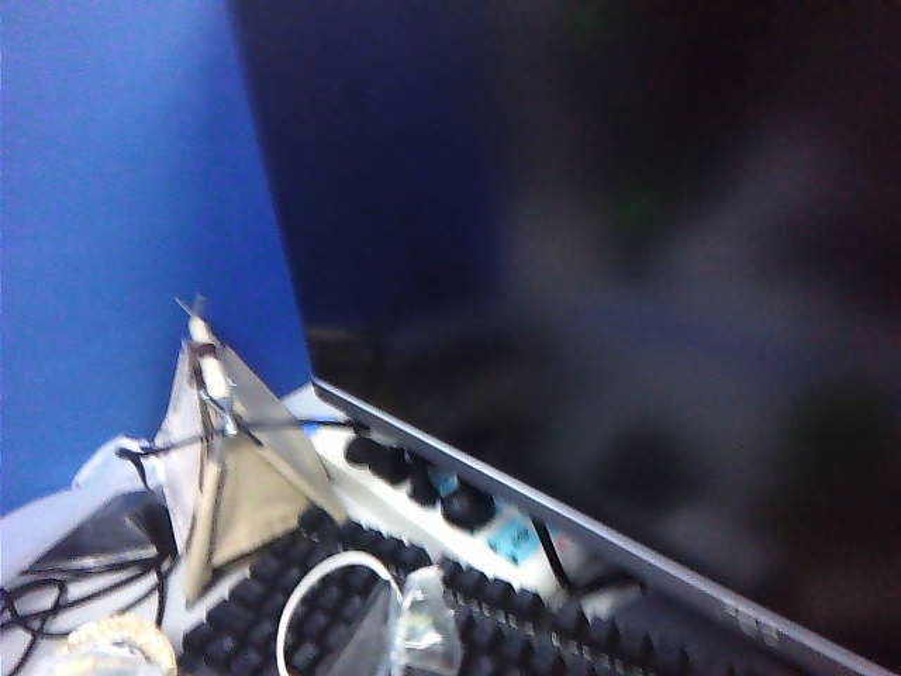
The keyboard at 283,620 sits on which side of the fingers, left or right?
left
In the wrist image, what vertical offset does the keyboard at 283,620 have from the end effector's pointing axis? Answer in cm.
down: 25.2
Tell me the along-axis distance from the gripper's tips to the keyboard at 283,620. Answer in cm. Just the number.
16.7
